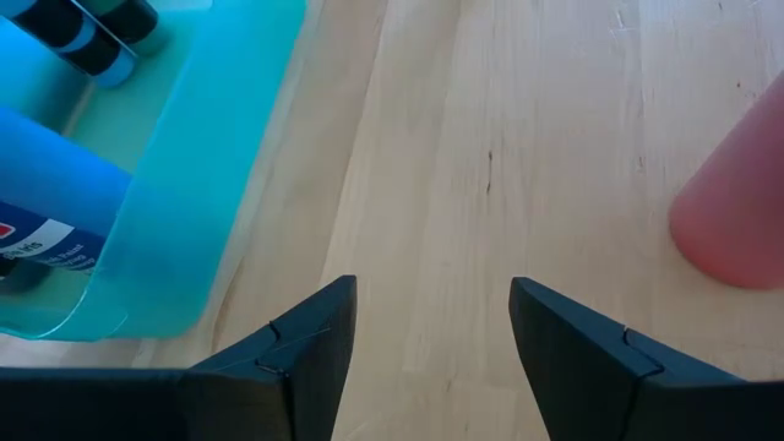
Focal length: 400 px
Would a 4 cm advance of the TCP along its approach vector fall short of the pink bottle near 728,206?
No
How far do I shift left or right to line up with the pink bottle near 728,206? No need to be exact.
9 cm right
